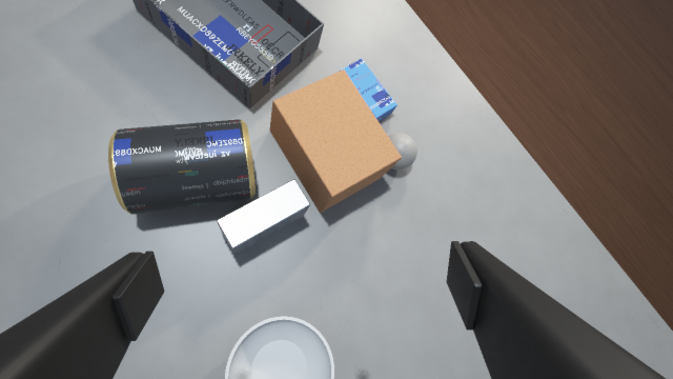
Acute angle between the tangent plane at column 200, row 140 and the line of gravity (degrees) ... 78
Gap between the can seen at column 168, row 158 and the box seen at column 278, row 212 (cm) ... 0.6
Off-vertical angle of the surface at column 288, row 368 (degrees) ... 90
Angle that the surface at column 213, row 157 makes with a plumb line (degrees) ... 77
